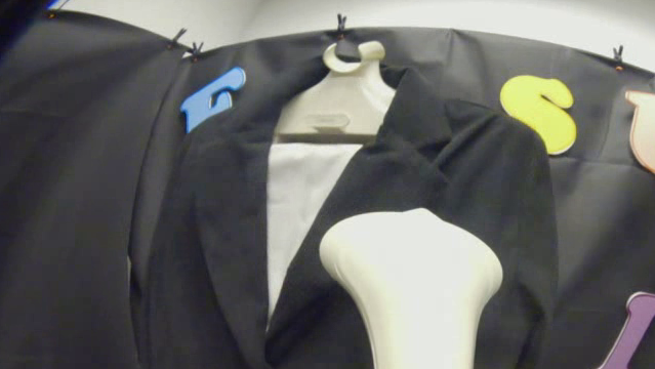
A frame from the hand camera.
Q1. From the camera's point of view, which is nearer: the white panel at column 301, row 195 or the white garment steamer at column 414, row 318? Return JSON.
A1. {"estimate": "white garment steamer"}

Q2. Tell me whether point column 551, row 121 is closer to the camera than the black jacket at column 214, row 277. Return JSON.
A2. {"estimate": false}

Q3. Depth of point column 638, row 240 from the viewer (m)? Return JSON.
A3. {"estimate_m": 0.500}

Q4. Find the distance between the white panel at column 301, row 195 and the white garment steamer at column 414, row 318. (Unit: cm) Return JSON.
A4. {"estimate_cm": 19.5}

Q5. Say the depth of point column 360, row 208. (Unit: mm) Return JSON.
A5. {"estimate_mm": 245}

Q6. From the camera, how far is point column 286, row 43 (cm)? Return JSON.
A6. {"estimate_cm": 102.3}

